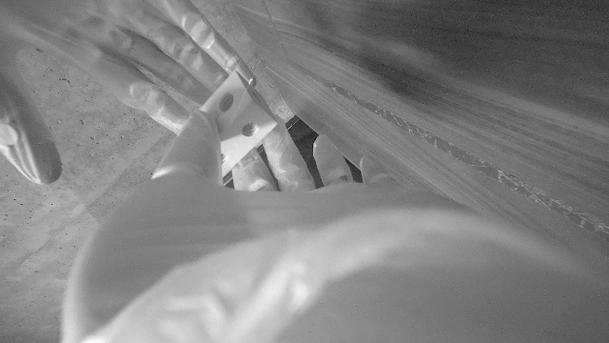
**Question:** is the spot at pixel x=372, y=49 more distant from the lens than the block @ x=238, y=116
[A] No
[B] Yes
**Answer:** B

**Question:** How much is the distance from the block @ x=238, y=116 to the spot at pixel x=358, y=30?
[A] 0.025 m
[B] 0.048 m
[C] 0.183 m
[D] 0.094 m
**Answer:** C

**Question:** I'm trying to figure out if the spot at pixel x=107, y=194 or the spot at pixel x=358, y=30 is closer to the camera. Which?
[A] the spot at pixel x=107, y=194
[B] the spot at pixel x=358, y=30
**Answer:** B

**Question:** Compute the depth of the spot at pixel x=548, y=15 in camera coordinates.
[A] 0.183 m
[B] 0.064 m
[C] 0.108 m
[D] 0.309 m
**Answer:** C

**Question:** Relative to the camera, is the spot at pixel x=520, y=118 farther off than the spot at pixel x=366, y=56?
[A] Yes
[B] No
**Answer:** B

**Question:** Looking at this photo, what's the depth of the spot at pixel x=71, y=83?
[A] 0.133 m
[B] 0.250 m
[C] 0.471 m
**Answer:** C

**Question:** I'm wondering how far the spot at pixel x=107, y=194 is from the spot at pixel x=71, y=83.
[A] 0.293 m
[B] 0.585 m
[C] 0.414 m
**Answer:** A

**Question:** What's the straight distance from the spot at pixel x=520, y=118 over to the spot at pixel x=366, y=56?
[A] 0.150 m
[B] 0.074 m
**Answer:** A

